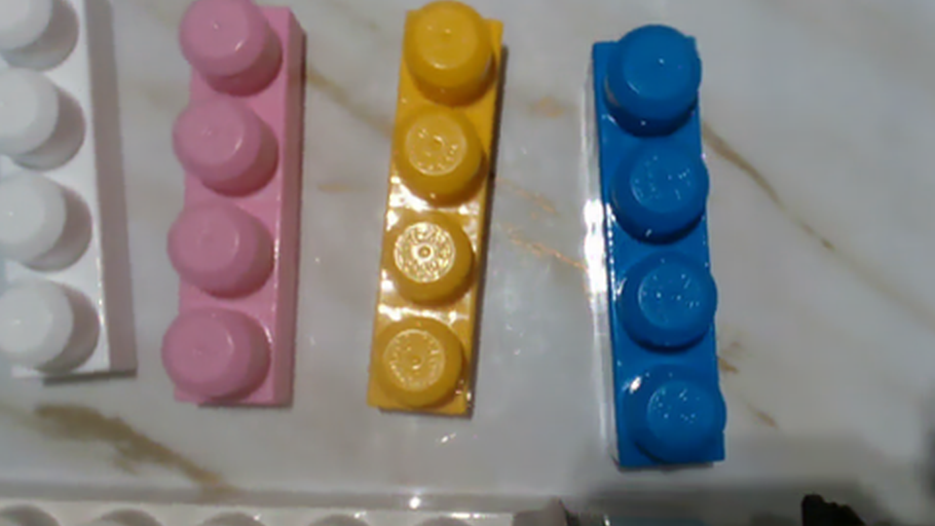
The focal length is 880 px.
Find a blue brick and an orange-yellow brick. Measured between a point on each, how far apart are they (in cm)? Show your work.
Blue brick: pixel (661, 248), depth ≈ 25.7 cm
Orange-yellow brick: pixel (425, 211), depth ≈ 27.4 cm
Gap in the image plane ≈ 7.2 cm
Depth gap = 27.4 − 25.7 = 1.7 cm
Straight-line distance = √(gap in the image plane² + depth gap²) = √(7.2² + 1.7²) = 7.4 cm
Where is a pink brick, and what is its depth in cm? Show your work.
Position in the image: (228, 197)
Opposite edges: (186, 196), (298, 202)
Size in the image = √((298 − 186)² + (202 − 196)²) = 112 px
True size ≈ 3.4 cm
Depth = focal length × true size ÷ size in the image = 880 × 3.4 ÷ 112 = 26.7 cm
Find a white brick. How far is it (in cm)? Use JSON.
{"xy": [45, 180], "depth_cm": 26.3}
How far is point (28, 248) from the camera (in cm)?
26.0
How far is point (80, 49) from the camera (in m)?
0.283
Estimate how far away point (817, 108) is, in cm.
30.0
